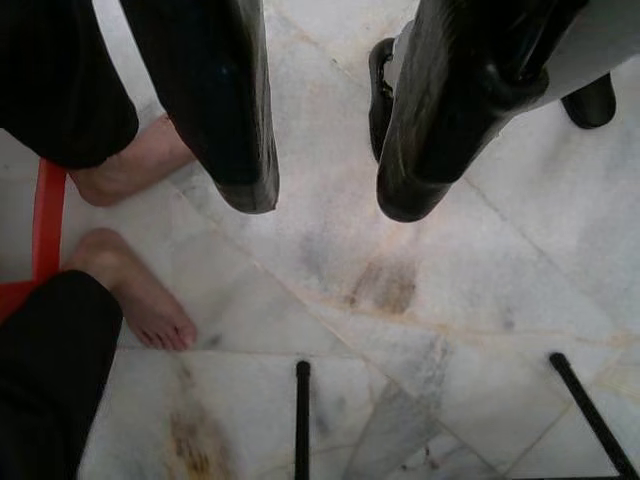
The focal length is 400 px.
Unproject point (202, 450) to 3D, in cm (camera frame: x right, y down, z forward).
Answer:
(-20.4, 34.9, 66.6)

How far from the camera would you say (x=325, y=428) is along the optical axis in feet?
2.156

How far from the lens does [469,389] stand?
65.6 cm

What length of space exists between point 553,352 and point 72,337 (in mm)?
684

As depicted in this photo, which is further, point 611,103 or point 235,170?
point 611,103

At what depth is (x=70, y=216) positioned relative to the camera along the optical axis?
2.063 ft

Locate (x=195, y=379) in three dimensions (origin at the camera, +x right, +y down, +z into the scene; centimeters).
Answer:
(-21.2, 22.4, 65.4)

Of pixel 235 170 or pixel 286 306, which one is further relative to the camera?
pixel 286 306

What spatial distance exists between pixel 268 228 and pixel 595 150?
0.533 m

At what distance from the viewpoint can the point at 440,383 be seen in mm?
655

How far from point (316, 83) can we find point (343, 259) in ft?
0.917

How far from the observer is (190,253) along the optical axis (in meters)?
0.638

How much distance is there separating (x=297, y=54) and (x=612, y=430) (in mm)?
801

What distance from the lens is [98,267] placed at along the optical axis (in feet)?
1.754

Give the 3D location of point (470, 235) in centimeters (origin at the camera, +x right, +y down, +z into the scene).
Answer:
(23.6, -1.4, 63.8)

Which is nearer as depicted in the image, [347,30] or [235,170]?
[235,170]

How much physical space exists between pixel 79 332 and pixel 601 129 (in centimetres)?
77.2

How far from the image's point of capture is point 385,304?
646mm

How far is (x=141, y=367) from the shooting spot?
652mm

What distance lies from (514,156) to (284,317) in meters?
0.448

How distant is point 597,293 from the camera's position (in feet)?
2.115
